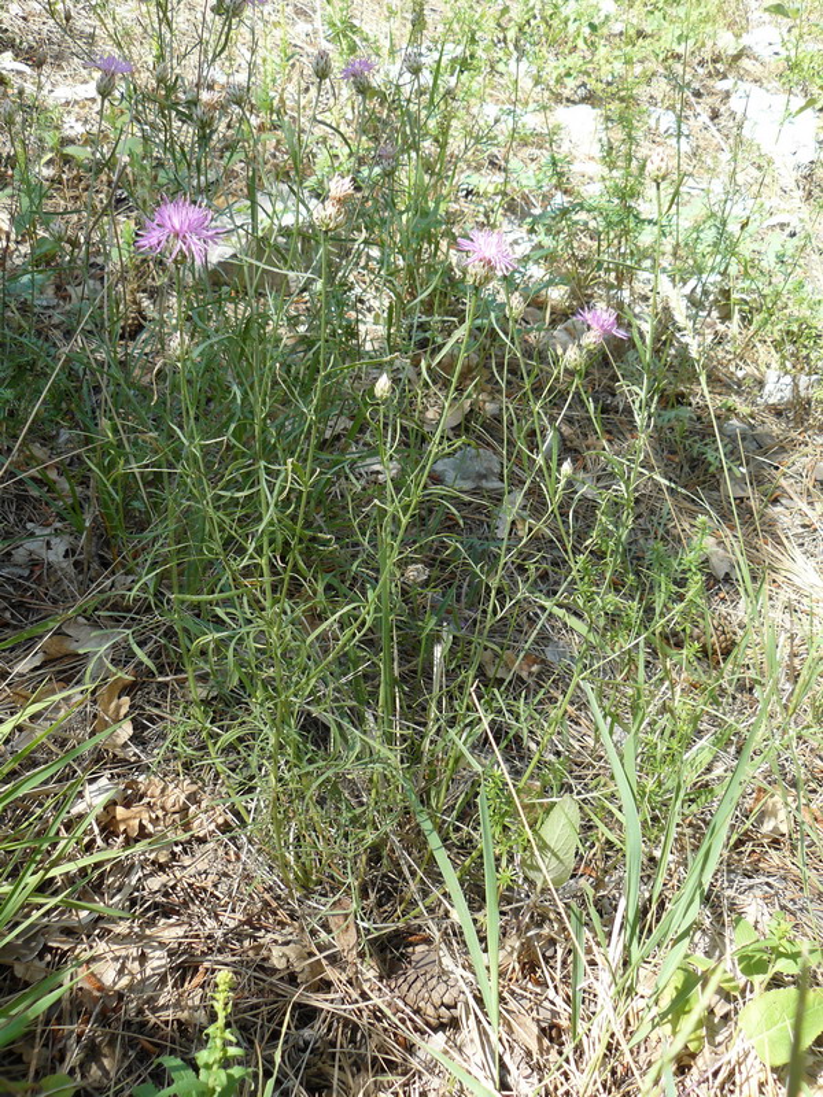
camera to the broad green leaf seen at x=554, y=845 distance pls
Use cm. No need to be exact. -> Approximately 78 cm
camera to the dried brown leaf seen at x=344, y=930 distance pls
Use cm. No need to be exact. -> Approximately 78 cm
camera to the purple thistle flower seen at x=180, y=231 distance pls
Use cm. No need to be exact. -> Approximately 75 cm
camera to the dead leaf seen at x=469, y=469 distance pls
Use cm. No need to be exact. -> Approximately 112 cm
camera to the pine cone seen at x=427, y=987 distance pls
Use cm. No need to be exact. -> Approximately 77 cm
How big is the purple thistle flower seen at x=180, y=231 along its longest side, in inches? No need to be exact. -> Approximately 2 in
